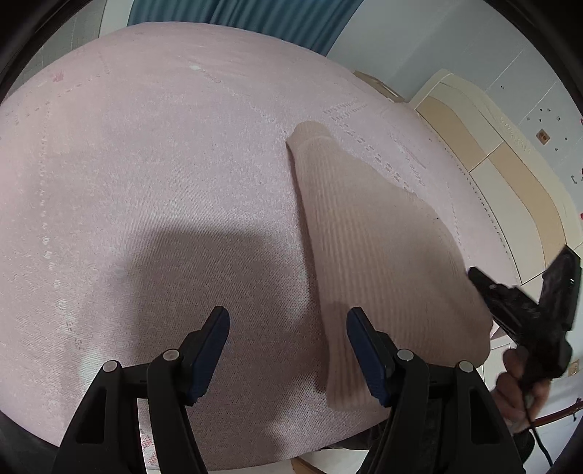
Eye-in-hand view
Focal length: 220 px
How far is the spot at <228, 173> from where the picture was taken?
0.201 m
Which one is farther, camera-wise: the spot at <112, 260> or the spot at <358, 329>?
The spot at <112, 260>
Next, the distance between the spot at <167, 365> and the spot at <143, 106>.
0.326 m
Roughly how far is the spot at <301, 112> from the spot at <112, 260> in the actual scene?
0.384 m
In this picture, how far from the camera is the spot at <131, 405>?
0.052 m
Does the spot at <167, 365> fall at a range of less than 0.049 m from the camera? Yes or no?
No
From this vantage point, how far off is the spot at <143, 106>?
0.212 m
